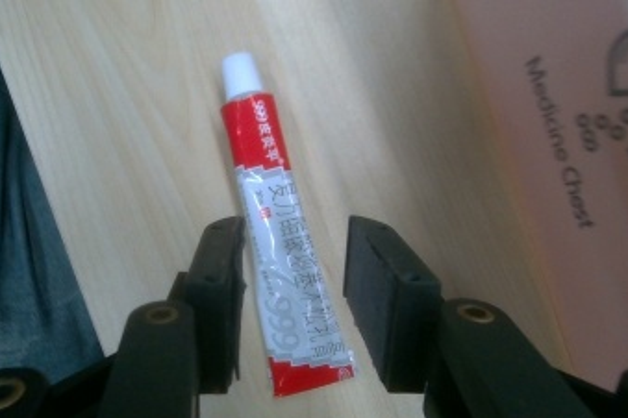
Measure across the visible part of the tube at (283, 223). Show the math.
True size ~ 13.0 cm
Endpoints: (249, 54), (316, 388)
Size in the image = sqrt((316 - 249)**2 + (388 - 54)**2) = 341 px
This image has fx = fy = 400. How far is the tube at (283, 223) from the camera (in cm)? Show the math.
Depth = focal length * true size / size in the image = 400 * 13.0 / 341 = 15.2 cm
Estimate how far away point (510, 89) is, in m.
0.138
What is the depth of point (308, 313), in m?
0.151
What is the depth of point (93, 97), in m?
0.162
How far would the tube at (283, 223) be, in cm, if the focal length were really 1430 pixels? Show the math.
Depth = focal length * true size / size in the image = 1430 * 13.0 / 341 = 54.5 cm
